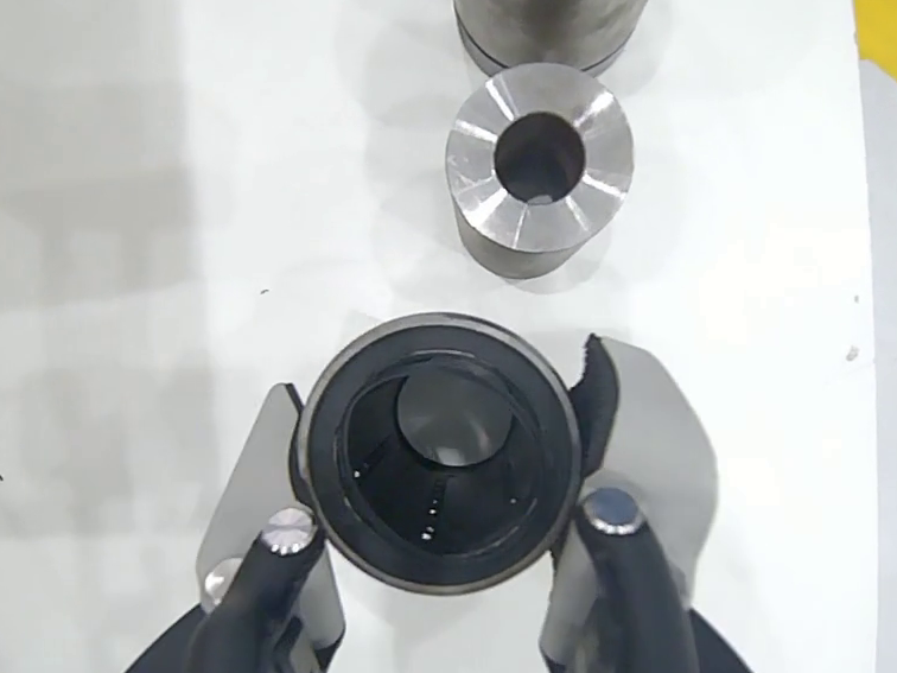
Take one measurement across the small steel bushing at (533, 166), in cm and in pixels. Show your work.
Actual size ≈ 3.8 cm
Opposite edges: (467, 100), (599, 232)
Size in pixels = √((599 − 467)² + (232 − 100)²) = 187 px
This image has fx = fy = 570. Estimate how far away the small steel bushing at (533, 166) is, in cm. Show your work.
Distance = focal length × actual size / size in pixels = 570 × 3.8 / 187 = 11.6 cm
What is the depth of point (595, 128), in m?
0.112
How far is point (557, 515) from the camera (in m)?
0.092
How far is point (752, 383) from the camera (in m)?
0.161
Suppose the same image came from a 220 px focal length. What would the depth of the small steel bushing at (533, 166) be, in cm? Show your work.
Distance = focal length × actual size / size in pixels = 220 × 3.8 / 187 = 4.5 cm
